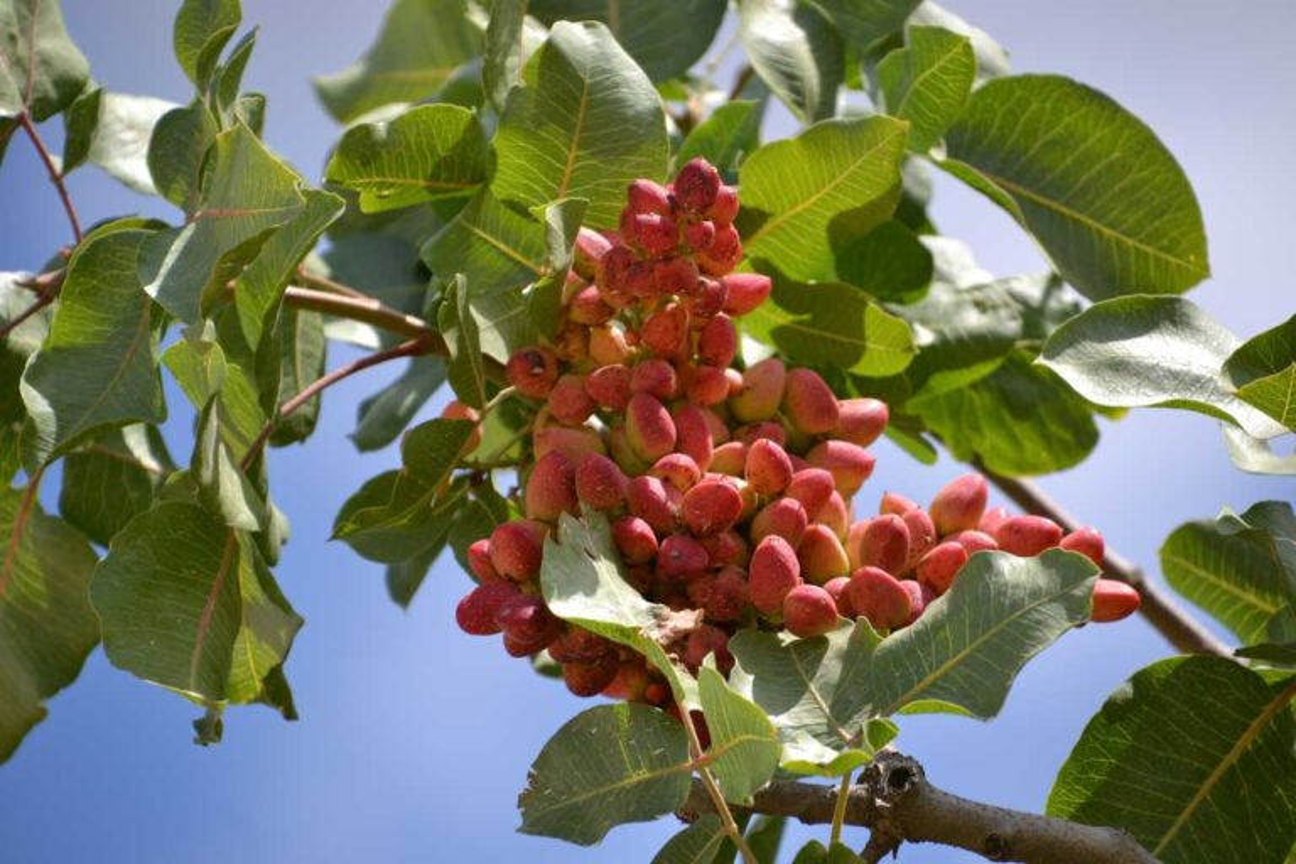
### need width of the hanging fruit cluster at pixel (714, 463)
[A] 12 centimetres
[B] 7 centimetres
A

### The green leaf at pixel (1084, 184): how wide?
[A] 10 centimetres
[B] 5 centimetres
B

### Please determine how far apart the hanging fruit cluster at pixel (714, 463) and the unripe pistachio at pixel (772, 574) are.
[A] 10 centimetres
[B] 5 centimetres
B

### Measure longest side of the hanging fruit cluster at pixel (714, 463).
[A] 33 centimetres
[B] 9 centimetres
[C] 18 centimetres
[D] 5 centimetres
C

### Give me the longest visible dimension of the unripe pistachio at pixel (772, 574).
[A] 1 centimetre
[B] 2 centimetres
B

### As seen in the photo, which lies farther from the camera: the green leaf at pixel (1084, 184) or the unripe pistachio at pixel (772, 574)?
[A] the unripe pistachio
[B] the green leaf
B

